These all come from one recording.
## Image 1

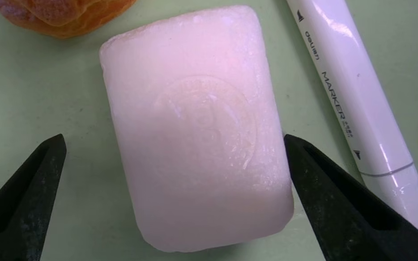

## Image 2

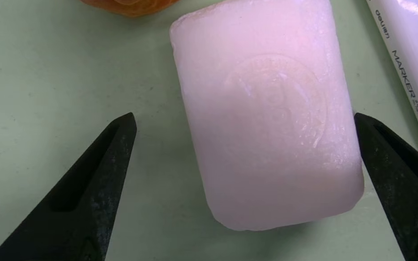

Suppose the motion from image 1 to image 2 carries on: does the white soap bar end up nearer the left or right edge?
right
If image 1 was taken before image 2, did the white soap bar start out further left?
yes
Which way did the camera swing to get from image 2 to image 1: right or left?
right
